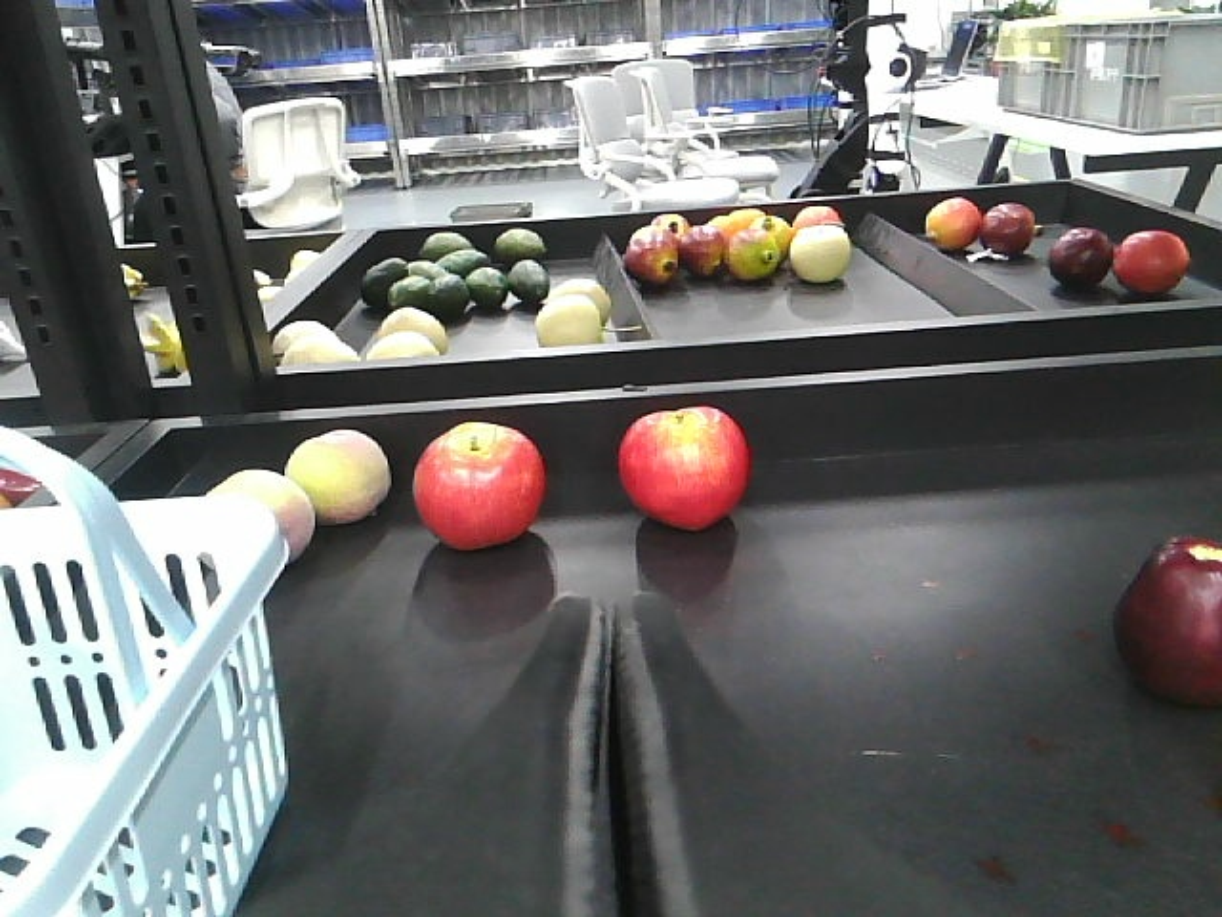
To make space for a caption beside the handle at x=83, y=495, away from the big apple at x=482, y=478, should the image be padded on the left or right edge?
left
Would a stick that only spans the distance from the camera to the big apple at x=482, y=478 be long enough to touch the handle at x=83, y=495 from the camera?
yes
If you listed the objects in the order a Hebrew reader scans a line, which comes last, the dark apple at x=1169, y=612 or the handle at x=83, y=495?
the handle
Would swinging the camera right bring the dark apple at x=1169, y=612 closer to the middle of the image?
yes
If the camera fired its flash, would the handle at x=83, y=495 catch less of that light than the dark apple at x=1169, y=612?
no
